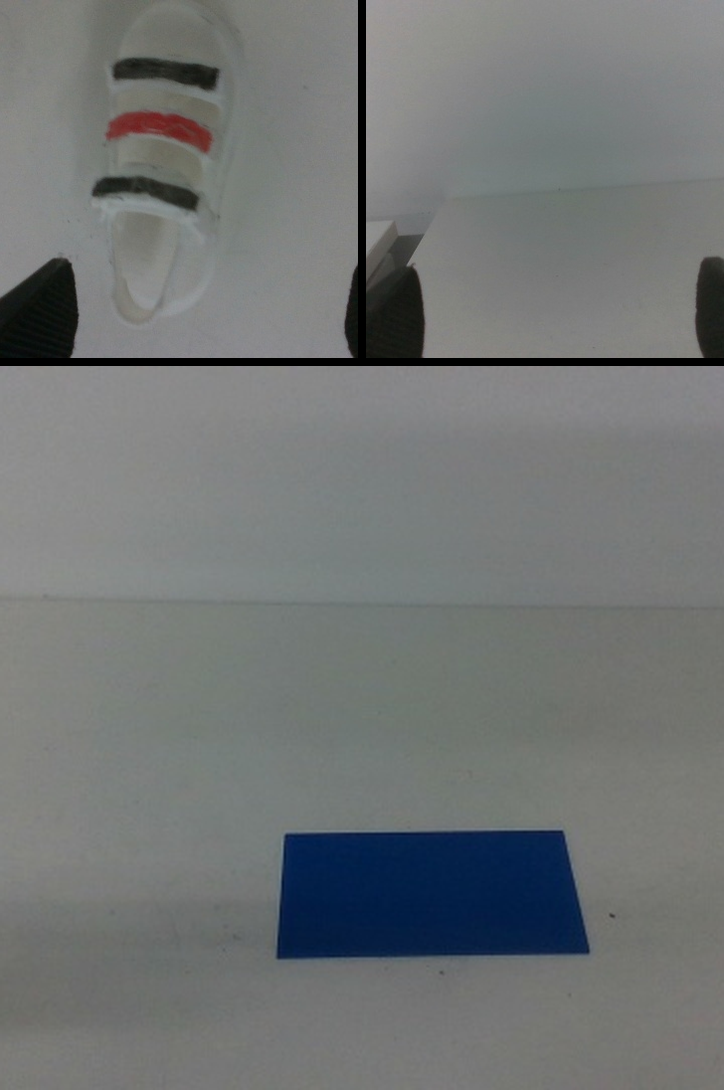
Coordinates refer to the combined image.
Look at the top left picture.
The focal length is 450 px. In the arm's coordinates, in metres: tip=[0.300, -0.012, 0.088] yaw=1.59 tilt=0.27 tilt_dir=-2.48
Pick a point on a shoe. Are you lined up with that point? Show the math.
Shoe: at (163, 158)
Spot straight below the gripper: (228, 228)
Error right in the image ~ -0.019 m
Error up in the image ~ 0.034 m
Image right, in the arm's axes = (cos(yaw), sin(yaw)) = (cos(1.59), sin(1.59)) = (-0.019, 1.000)
Image up, in the arm's axes = (-sin(yaw), cos(yaw)) = (-1.000, -0.019)
Move = error right * image right + error up * image up = -0.019 * (-0.019, 1.000) + 0.034 * (-1.000, -0.019) = (-0.034, -0.020) m
Goal = tip + move = (0.300, -0.012) + (-0.034, -0.020) = (0.266, -0.032) m
Distance to move = sqrt((-0.034)**2 + (-0.020)**2) = 0.039 m
Lined up (within 0.02 m)? 0.039 >= 0.02, so no
